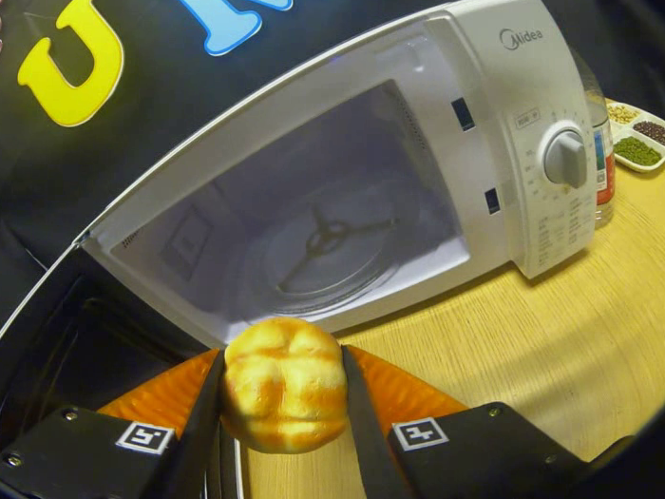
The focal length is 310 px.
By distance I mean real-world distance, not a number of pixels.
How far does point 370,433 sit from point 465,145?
0.165 meters

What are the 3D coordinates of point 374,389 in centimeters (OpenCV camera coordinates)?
(1.8, 6.0, 10.6)

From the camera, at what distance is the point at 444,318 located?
25.2cm

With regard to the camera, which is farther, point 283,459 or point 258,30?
point 258,30

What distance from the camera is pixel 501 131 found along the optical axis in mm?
140

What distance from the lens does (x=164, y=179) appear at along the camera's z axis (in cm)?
16.0

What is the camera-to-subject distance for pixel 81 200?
524mm

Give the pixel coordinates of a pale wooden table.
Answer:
(617,333)

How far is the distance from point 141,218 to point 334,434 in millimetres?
181

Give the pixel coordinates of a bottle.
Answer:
(602, 162)

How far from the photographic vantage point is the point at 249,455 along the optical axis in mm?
223

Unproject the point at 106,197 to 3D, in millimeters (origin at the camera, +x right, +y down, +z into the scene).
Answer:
(-480, -124, 532)

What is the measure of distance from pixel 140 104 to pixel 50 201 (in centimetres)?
38.3

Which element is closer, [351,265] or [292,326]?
[292,326]

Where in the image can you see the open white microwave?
[522,122]

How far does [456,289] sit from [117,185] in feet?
2.101

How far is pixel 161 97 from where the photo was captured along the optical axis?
42.6cm

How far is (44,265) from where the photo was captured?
61.0 cm

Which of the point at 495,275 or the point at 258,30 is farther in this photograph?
the point at 258,30

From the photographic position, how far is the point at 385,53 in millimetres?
122
